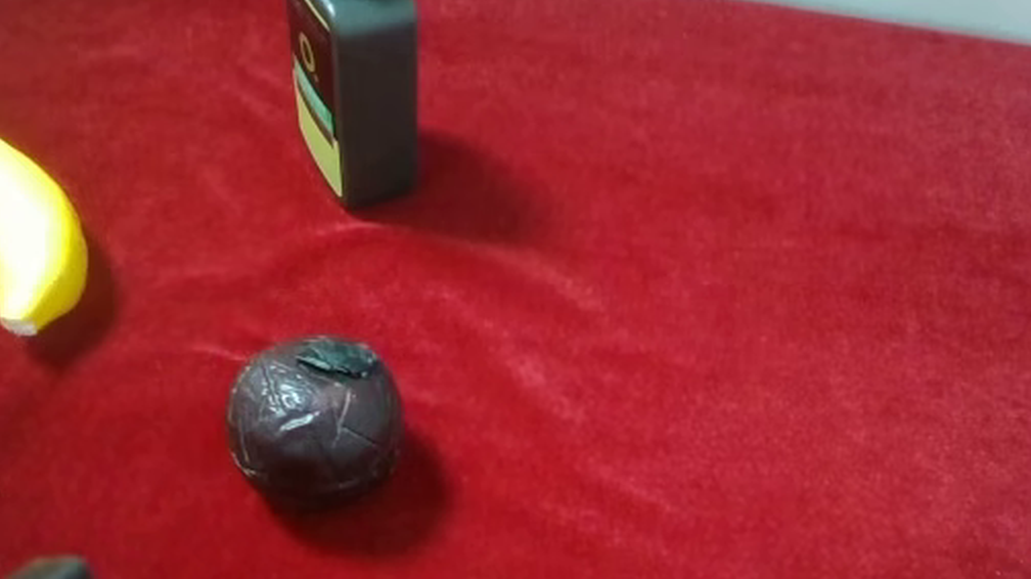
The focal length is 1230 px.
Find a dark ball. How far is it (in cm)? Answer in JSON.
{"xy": [311, 422], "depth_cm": 39.1}
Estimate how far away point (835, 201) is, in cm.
54.8
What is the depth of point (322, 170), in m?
0.530
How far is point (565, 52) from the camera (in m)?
0.607
